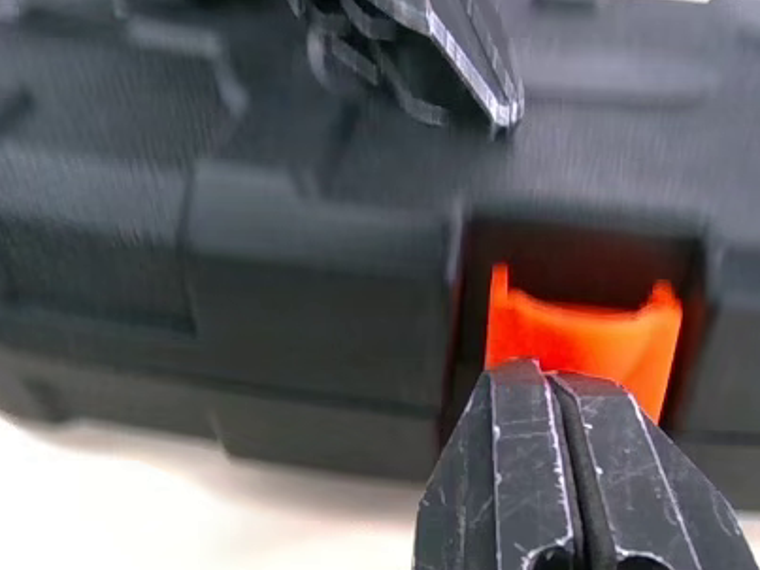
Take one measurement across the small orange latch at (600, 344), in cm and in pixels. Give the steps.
Physical size ≈ 2.8 cm
Opposite edges: (486, 332), (676, 352)
Size in the image = √((676 - 486)² + (352 - 332)²) = 191 px
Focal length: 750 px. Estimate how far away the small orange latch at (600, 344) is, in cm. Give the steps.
Depth = focal length · physical size / size in the image = 750 · 2.8 / 191 = 11.0 cm
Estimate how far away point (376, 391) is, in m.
0.123
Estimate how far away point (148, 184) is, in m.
0.111
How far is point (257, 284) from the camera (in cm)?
11.1
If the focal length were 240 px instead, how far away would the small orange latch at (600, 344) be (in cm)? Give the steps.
Depth = focal length · physical size / size in the image = 240 · 2.8 / 191 = 3.5 cm
